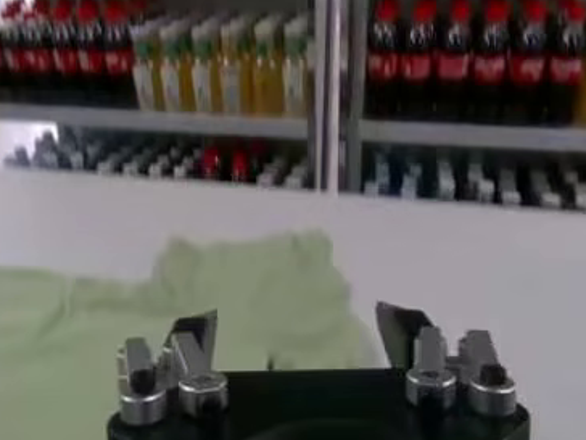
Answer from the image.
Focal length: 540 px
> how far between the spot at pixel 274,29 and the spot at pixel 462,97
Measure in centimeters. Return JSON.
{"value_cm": 42.3}
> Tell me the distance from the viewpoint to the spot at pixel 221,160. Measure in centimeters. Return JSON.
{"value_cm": 130.8}
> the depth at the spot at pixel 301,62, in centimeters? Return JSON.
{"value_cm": 113.7}
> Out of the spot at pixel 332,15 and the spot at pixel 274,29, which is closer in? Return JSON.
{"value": "spot at pixel 332,15"}
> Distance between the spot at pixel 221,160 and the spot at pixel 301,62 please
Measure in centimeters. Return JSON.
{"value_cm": 32.2}
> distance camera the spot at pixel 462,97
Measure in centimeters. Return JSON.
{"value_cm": 109.2}
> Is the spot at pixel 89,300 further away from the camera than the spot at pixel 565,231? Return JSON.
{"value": false}
